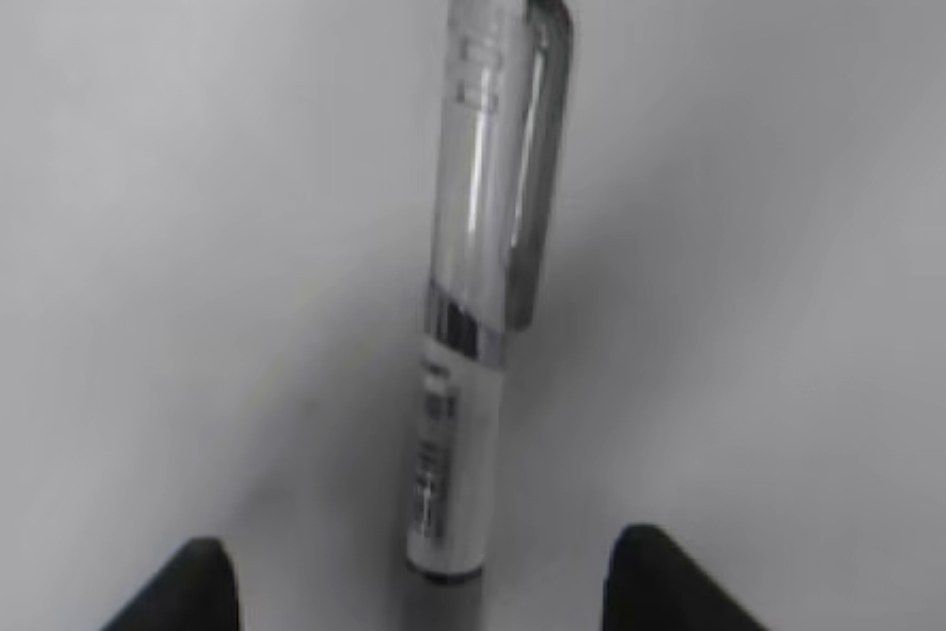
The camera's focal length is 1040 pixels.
How far ahead of your fingertips is the pen at x=508, y=60, counting only the way the gripper faces (centimeters)?
3.5cm
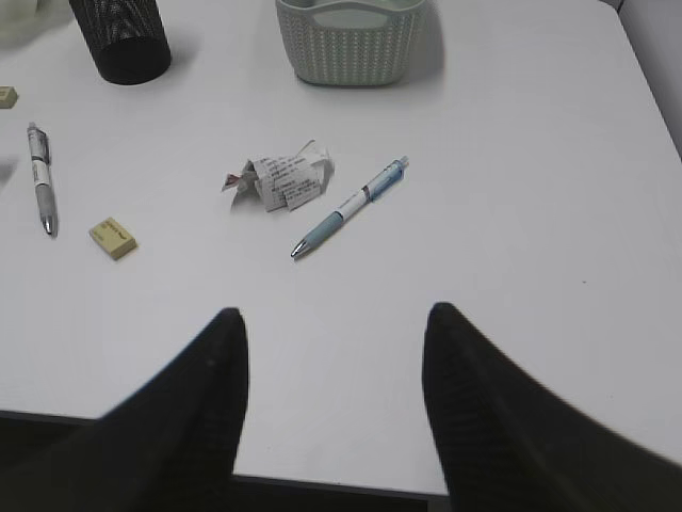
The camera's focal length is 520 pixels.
How far ahead of your fingertips is the eraser at x=108, y=234, counting only the way the gripper faces (centimeters)?
27.7cm
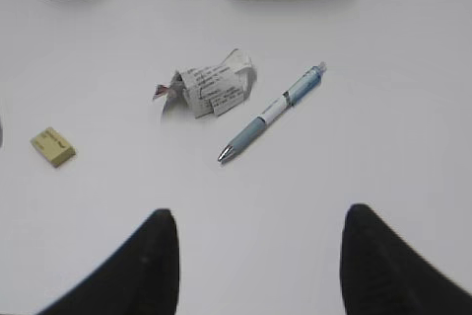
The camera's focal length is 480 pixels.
How far ahead of your fingertips is the paper at x=213, y=89, counting only the way the gripper faces (centimeters)?
30.1cm
